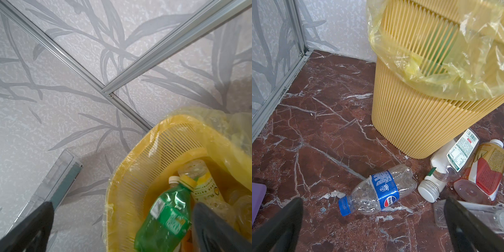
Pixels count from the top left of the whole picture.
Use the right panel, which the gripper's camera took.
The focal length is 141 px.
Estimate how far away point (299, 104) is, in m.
0.406
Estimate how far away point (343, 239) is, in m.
0.260
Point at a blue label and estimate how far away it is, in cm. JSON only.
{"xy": [379, 191], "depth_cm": 26.9}
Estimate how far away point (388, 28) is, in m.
0.184
